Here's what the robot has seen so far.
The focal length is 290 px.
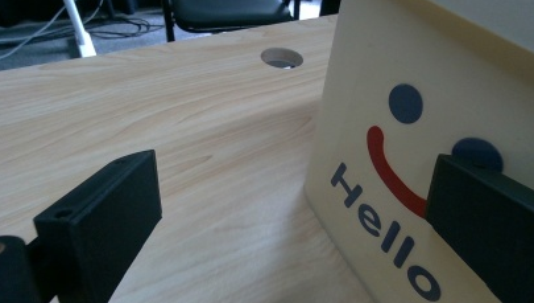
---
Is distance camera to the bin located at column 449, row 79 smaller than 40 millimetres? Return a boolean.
False
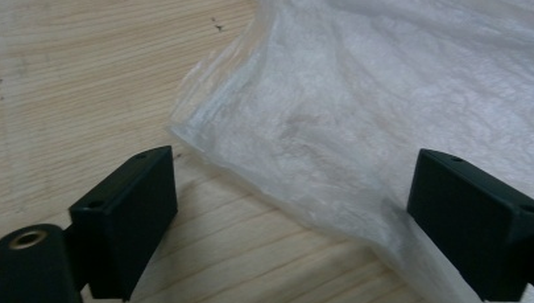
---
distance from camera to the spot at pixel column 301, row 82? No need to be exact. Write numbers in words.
One hundred twenty-five millimetres
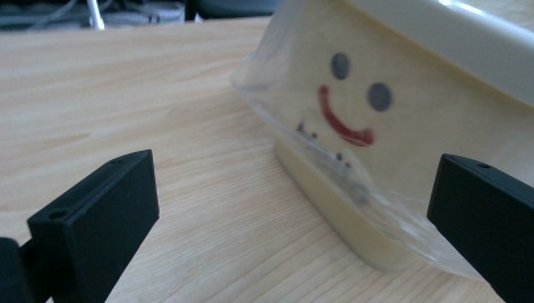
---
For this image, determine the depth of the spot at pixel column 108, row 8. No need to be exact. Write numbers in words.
One thousand seven hundred thirty-four millimetres
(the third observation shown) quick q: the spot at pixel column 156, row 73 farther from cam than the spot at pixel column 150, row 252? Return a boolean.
True
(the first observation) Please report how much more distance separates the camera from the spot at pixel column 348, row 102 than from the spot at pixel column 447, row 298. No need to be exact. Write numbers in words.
Twenty-six millimetres
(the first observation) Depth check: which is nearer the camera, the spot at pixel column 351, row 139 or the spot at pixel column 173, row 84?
The spot at pixel column 351, row 139
